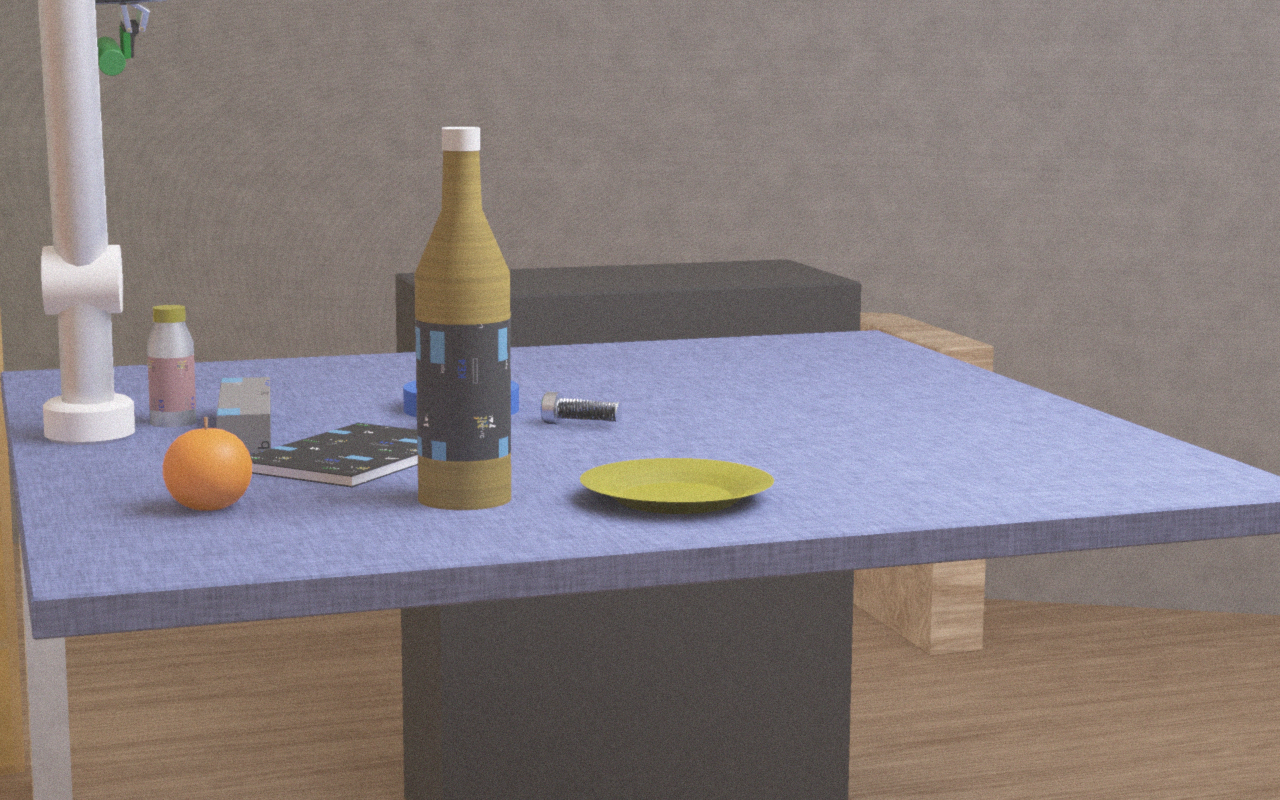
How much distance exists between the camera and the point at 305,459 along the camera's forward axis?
1.80 meters

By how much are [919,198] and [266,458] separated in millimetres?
3014

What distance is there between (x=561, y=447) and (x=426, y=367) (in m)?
0.27

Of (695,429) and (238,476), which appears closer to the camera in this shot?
(238,476)

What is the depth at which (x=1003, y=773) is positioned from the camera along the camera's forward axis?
3.69 meters

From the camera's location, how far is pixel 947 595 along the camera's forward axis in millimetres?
4327

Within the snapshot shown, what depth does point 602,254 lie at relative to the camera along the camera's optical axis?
4782 mm

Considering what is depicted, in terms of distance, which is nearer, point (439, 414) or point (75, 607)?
point (75, 607)

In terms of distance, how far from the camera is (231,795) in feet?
11.71

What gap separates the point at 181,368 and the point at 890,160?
2868 mm

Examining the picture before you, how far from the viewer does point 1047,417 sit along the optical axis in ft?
6.73

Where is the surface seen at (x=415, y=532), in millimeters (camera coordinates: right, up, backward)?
(-172, -101, -1598)

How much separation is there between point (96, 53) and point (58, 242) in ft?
0.57

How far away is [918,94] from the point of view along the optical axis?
4583mm

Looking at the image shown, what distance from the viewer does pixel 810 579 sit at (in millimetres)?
3378

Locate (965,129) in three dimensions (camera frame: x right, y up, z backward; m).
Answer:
(0.714, 0.593, -4.578)

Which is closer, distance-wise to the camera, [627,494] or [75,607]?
[75,607]
